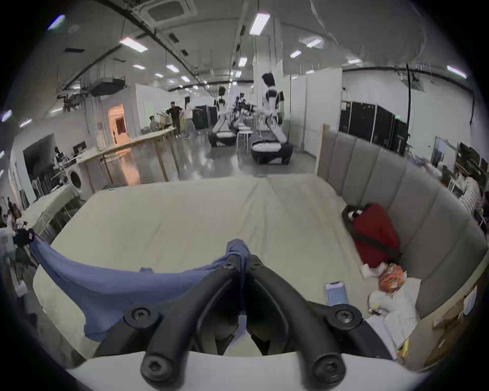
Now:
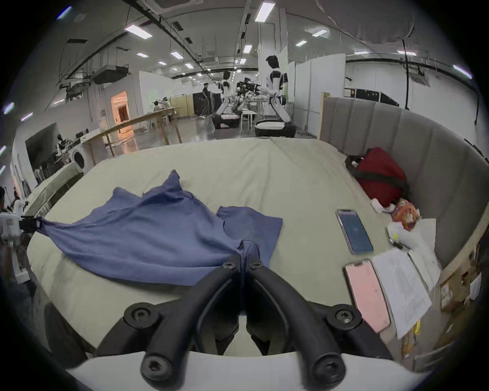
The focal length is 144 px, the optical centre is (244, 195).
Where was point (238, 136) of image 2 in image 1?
[235, 156]
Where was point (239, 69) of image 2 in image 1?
[235, 82]
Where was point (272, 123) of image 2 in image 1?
[268, 144]
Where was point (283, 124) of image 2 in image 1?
[279, 145]
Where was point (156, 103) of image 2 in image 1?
[152, 118]
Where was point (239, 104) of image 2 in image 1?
[235, 120]
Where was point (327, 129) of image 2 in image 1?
[326, 164]
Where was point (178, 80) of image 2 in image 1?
[175, 92]
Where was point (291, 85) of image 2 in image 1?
[287, 102]
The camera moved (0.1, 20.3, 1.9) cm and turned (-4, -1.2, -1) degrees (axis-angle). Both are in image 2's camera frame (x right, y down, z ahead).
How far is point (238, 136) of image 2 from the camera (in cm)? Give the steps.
Same point in image 1: (235, 156)
Lens distortion: small
With the camera's turn undone = (235, 156) rotated by (4, 1.2, 1) degrees = (239, 145)
Parallax in y = 145 − 136 = 9 px, too small to triangulate
Depth ≈ 277.8 cm
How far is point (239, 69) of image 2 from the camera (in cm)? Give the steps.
Same point in image 1: (235, 82)
Lens distortion: too large to triangulate
Depth ≈ 554.4 cm
